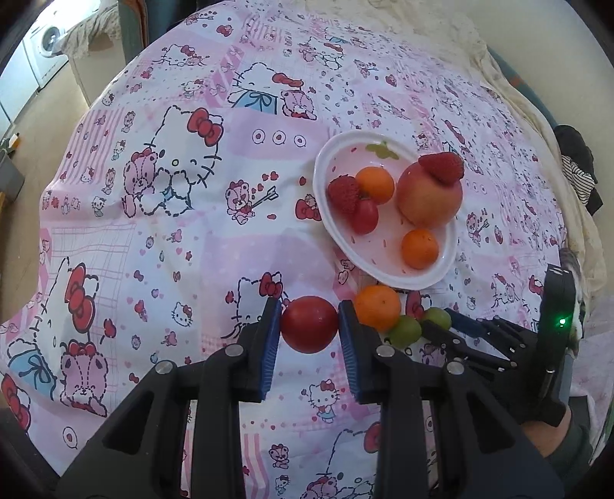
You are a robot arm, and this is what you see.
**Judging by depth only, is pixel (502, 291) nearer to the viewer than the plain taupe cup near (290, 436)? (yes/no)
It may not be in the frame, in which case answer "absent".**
absent

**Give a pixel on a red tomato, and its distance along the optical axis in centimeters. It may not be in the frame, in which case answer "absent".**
(309, 323), 11.2 centimetres

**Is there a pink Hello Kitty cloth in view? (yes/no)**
Yes

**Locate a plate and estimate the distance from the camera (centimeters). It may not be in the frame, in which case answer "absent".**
(323, 201), 21.7 centimetres

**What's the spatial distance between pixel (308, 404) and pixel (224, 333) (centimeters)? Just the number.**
8.6

